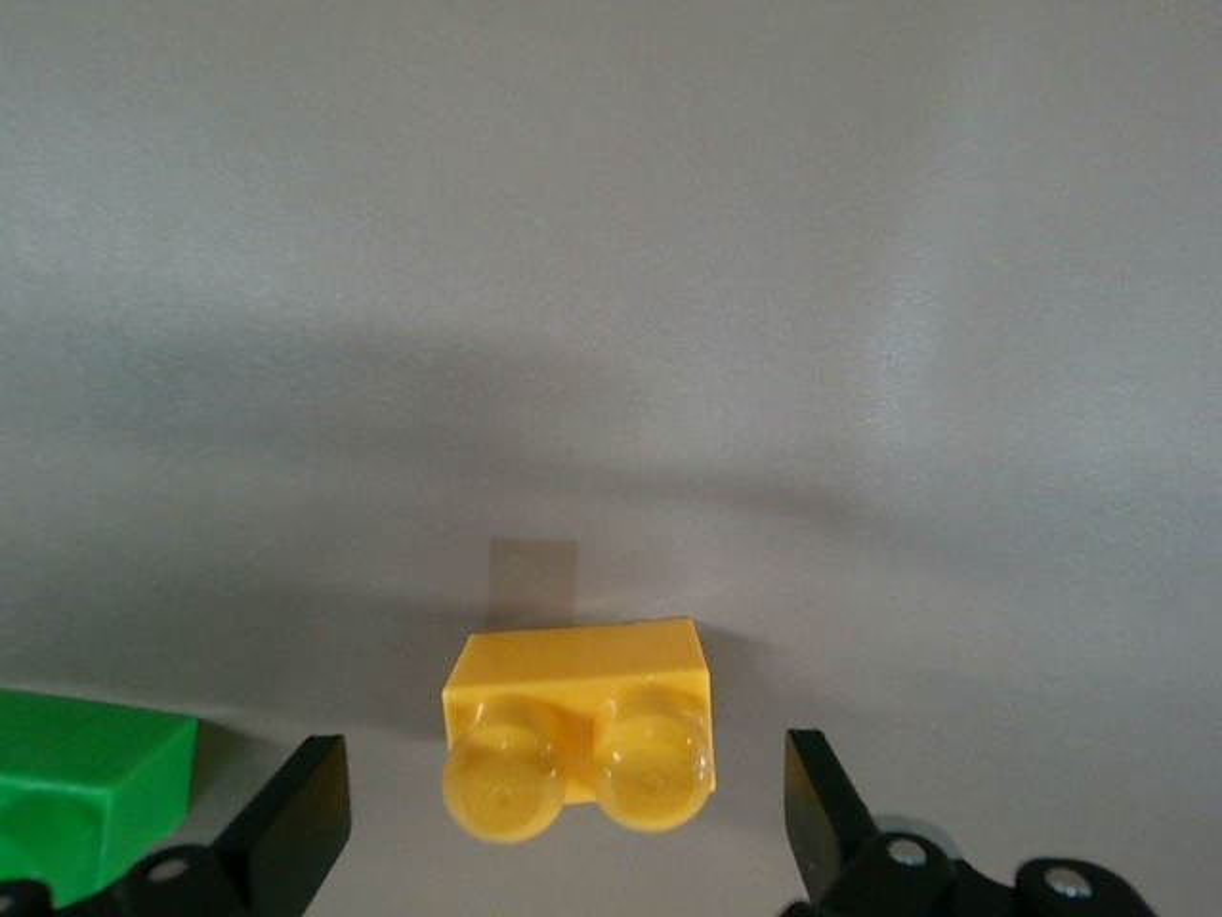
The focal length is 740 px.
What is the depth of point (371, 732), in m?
0.217
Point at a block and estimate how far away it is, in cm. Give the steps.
Pixel: (562, 715)
Edge pixels: (568, 629), (581, 800)
Size in the image = sqrt((581 - 568)**2 + (800 - 629)**2) = 171 px
Physical size ~ 4.5 cm
Distance = focal length * physical size / size in the image = 740 * 4.5 / 171 = 19.5 cm
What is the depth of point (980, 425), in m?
0.213
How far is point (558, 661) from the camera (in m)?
0.197
